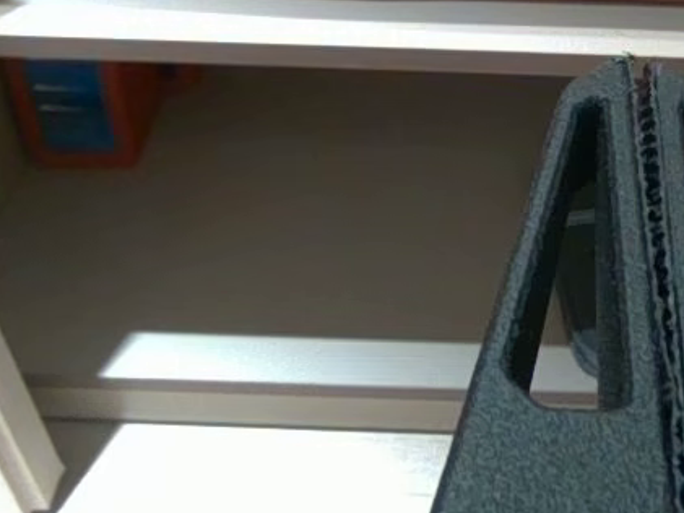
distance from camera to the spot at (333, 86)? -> 122.1 centimeters
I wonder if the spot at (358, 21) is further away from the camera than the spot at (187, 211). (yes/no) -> no
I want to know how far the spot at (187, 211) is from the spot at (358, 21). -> 46.6 centimeters
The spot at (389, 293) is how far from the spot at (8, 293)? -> 35.4 centimeters
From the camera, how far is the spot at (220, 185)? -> 113.5 centimeters
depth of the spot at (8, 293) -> 105.9 centimeters
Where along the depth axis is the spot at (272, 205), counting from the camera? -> 110.8 centimeters
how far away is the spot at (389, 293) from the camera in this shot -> 102.5 centimeters
